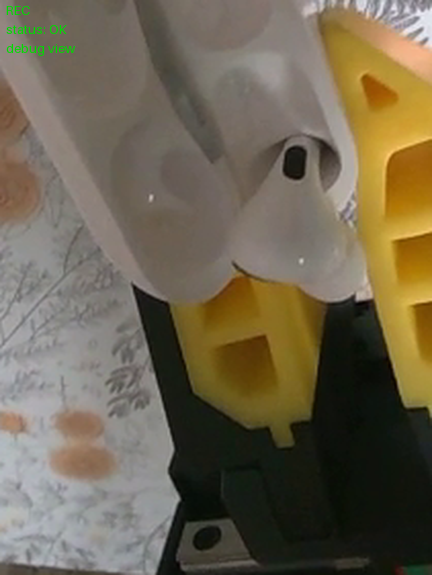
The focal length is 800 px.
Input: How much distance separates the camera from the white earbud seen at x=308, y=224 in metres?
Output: 0.11 m
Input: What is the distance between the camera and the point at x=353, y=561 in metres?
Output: 0.15 m
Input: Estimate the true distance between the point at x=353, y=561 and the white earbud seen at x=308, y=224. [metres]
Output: 0.07 m
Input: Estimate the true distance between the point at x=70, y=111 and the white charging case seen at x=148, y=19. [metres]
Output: 0.02 m
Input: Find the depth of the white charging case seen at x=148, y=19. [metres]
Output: 0.11 m
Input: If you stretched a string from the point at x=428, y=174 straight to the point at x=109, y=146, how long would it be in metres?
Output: 0.05 m
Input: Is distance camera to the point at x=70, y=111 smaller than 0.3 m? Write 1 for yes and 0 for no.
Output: 1
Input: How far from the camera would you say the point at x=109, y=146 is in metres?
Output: 0.11 m
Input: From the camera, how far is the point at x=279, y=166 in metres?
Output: 0.11 m
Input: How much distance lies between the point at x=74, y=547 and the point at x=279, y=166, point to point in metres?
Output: 0.51 m
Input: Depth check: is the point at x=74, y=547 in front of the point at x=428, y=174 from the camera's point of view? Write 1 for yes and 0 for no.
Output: 0
